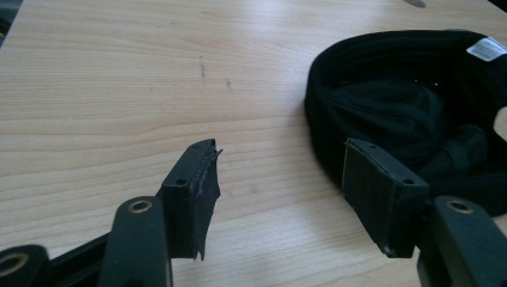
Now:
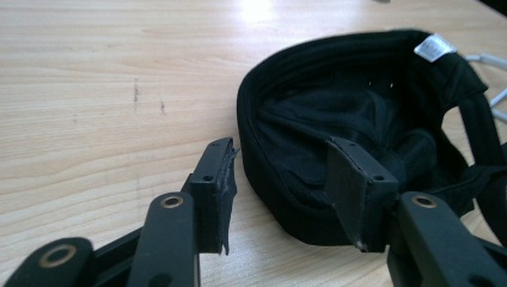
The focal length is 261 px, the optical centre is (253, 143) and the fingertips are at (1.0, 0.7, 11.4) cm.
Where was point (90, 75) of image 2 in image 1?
[158, 49]
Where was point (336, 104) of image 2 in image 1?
[392, 95]
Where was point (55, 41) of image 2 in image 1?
[123, 14]
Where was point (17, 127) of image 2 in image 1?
[100, 89]
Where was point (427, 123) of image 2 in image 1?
[477, 120]
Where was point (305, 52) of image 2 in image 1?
[364, 44]
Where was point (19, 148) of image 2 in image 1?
[105, 109]
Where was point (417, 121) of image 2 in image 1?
[466, 117]
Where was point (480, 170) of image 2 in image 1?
out of view
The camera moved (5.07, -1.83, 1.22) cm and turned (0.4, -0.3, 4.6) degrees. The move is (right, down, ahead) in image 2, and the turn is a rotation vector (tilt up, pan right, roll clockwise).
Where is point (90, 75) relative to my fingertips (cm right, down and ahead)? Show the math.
Match in image 1: (158, 49)
Lens distortion: small
Corrected for the turn = (158, 49) rotated by (-0.4, 0.3, -4.6) degrees = (153, 59)
Parallax in x = 153 - 90 = 63 px
Pixels from centre = 153 - 253 = -100 px
Depth = (focal length * move right - pixels from centre * move ahead) / parallax = (261 * 5.07 - (-100) * 1.22) / 63 = (1323.27 - (-122)) / 63 = 1445.27 / 63 = 22.9 cm
Right of the camera ≈ -14.5 cm
Down from the camera ≈ -6.0 cm
From the fingertips = (right, down, depth) - fingertips = (-14.5, -6.0, 22.9) - (1.0, 0.7, 11.4) = (-15.5, -6.7, 11.5) cm
Is that point where the fingertips would close? no
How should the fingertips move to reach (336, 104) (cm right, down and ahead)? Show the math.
Match in image 1: (392, 95)
Lens distortion: small
Corrected for the turn = (392, 95) rotated by (-0.4, 0.3, -4.6) degrees = (389, 86)
Parallax in x = 389 - 336 = 53 px
Pixels from centre = 389 - 253 = 136 px
Depth = (focal length * move right - pixels from centre * move ahead) / parallax = (261 * 5.07 - 136 * 1.22) / 53 = (1323.27 - 165.92) / 53 = 1157.35 / 53 = 21.8 cm
Right of the camera = (x - centre x) * depth / focal length = (336 - 253) * 21.8 / 261 = 6.9 cm
Down from the camera = (y - centre y) * depth / focal length = (104 - 143) * 21.8 / 261 = -3.3 cm
From the fingertips = (right, down, depth) - fingertips = (6.9, -3.3, 21.8) - (1.0, 0.7, 11.4) = (5.9, -4.0, 10.4) cm
Is that point where the fingertips would close? no
